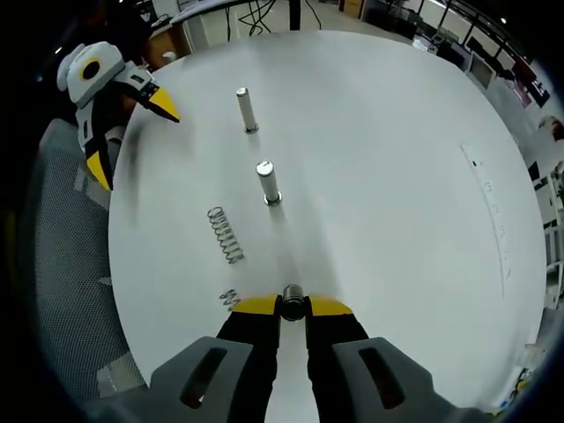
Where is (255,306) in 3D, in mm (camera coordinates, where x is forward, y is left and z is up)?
(93, 19, -50)

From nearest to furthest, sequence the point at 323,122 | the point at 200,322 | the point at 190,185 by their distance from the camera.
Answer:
the point at 200,322, the point at 190,185, the point at 323,122

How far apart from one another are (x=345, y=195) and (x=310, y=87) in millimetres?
173

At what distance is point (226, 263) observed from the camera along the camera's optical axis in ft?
0.52

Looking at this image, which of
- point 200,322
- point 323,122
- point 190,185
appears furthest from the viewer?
point 323,122

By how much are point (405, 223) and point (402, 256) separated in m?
0.03

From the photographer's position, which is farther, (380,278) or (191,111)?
(191,111)

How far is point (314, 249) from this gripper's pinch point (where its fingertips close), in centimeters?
5.0

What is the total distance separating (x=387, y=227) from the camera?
0.17 metres

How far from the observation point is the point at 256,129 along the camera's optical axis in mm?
199

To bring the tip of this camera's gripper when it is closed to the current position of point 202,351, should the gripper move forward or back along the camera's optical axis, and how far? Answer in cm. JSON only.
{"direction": "back", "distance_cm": 7.8}

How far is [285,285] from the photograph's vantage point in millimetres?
152

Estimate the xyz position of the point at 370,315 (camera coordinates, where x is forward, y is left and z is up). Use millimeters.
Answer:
(142, -75, -93)

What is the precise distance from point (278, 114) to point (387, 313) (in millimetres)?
251

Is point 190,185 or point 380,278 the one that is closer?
point 380,278

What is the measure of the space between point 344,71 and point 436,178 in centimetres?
22.8

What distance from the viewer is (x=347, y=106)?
0.697 feet

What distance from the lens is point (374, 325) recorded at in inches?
5.47

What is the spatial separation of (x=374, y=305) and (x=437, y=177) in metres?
0.18

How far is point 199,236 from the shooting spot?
0.17 m

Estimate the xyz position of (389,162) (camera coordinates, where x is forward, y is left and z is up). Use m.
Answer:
(0.187, -0.115, 0.060)

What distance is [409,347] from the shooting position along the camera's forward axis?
12.8cm

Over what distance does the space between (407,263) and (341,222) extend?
0.08 meters

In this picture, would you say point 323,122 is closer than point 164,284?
No

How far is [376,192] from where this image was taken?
0.577 ft

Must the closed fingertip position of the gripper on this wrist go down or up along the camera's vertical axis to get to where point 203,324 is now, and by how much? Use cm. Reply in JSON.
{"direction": "down", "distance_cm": 4.1}

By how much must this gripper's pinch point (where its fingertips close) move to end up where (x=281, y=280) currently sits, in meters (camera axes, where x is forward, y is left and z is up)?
(0.028, 0.010, 0.005)
